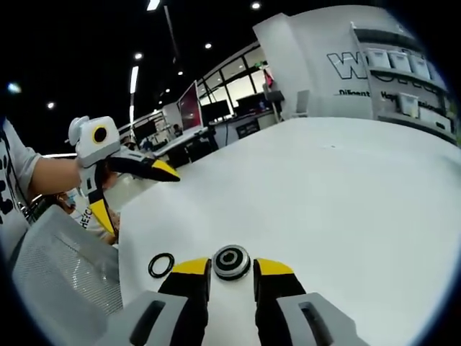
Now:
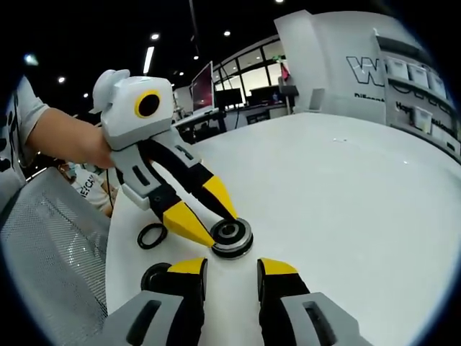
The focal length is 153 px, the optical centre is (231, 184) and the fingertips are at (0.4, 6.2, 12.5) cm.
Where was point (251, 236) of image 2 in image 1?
[249, 259]
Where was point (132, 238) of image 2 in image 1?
[143, 268]
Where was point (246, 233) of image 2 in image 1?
[244, 259]
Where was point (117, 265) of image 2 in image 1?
[131, 294]
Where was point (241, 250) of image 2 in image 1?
[241, 273]
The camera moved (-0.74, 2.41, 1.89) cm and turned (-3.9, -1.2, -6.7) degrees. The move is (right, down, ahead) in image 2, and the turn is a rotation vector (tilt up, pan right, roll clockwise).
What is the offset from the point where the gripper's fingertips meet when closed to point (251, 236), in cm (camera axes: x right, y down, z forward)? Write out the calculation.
In image 1: (249, 259)
Lens distortion: too large to triangulate
Depth ≈ 13.9 cm
Right of the camera ≈ 1.9 cm
Down from the camera ≈ 5.0 cm
From the fingertips = (right, down, depth) − fingertips = (1.9, 5.0, 13.9) − (0.4, 6.2, 12.5) = (1.5, -1.2, 1.4) cm
Between the fingers? maybe
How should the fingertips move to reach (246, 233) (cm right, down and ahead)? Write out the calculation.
In image 1: (244, 259)
Lens distortion: too large to triangulate
Depth ≈ 13.4 cm
Right of the camera ≈ 1.4 cm
Down from the camera ≈ 4.5 cm
From the fingertips = (right, down, depth) − fingertips = (1.4, 4.5, 13.4) − (0.4, 6.2, 12.5) = (1.0, -1.7, 0.9) cm
Between the fingers? maybe
